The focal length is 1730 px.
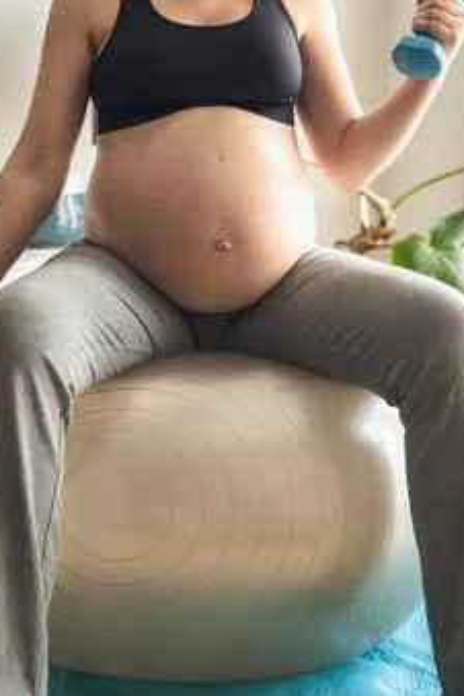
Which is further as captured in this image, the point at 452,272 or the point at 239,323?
the point at 452,272

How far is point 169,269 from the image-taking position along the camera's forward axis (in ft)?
6.92

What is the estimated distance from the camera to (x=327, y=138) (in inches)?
89.0

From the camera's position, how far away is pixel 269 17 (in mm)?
2142

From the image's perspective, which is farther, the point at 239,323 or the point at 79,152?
the point at 79,152

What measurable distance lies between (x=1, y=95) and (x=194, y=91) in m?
1.42

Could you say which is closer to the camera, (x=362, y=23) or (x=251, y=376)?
(x=251, y=376)

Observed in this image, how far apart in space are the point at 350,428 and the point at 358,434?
13 millimetres

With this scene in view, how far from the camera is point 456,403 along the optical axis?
1.95 metres

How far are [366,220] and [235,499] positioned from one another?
1.90m

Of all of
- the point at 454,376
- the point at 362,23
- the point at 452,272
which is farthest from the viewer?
the point at 362,23

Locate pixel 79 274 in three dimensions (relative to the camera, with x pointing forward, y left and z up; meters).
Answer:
(2.04, 0.18, 0.09)

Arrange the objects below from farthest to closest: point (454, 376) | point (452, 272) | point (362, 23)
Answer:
point (362, 23)
point (452, 272)
point (454, 376)

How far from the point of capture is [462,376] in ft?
6.42

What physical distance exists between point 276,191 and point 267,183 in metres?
0.02

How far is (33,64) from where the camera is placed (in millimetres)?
3479

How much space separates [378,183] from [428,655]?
204 cm

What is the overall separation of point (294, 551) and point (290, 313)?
0.95ft

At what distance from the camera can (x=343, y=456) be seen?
6.67 ft

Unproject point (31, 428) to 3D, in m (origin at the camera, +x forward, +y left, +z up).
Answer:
(1.87, 0.22, -0.09)

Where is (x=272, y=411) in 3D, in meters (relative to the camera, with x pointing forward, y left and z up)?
(2.02, -0.05, -0.07)

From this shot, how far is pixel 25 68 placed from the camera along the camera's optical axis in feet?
11.4

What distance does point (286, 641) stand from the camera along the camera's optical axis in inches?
80.2
